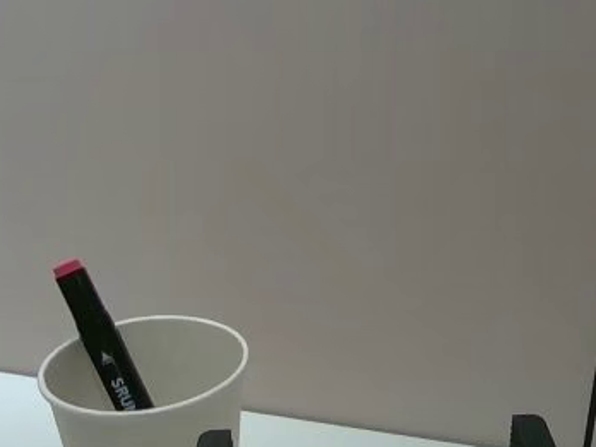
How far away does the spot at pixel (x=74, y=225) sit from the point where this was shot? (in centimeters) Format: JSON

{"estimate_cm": 47.1}

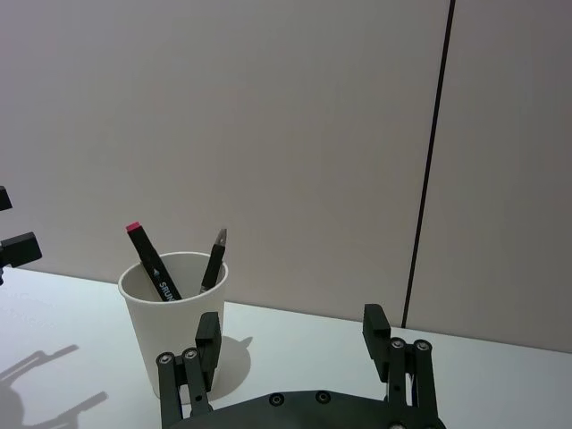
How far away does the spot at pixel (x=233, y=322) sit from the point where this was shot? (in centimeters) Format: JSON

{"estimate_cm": 43.1}

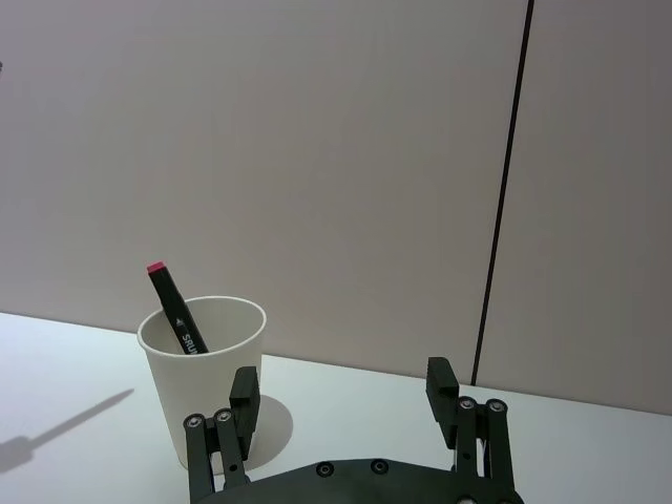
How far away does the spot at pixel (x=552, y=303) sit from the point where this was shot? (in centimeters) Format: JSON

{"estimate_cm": 36.8}

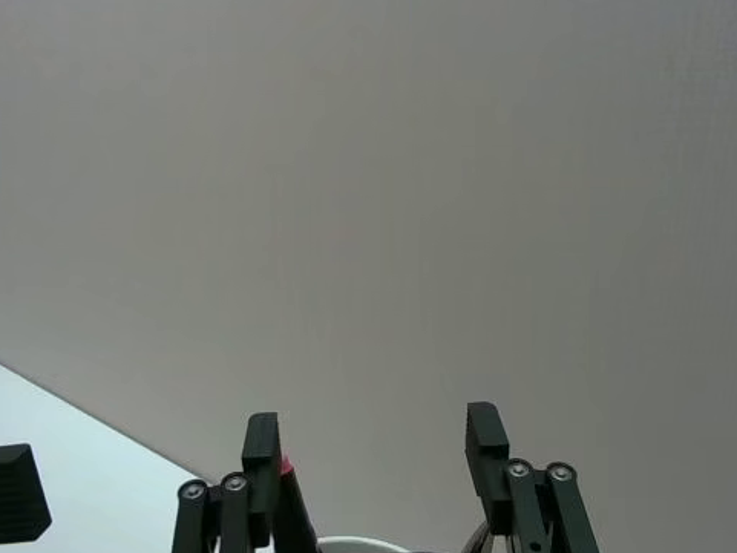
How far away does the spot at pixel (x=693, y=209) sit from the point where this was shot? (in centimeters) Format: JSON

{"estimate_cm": 23.7}

